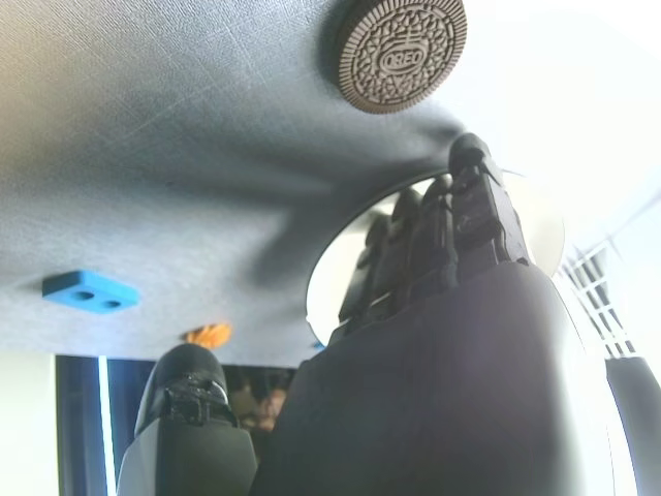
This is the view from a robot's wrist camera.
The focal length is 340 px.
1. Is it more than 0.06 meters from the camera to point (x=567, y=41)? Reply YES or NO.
YES.
